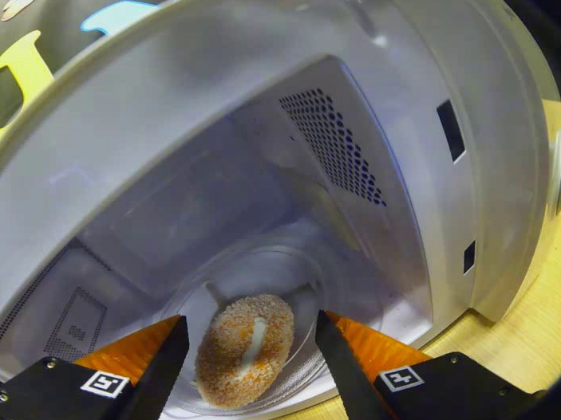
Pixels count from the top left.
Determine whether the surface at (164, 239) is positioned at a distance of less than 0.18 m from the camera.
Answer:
No
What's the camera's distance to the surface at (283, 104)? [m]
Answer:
Maybe 0.120 m.
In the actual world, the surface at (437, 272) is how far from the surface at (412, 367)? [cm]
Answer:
I get 5.6 cm.
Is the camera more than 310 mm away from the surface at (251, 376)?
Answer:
No
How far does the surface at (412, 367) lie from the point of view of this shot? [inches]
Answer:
The depth is 2.8 in.
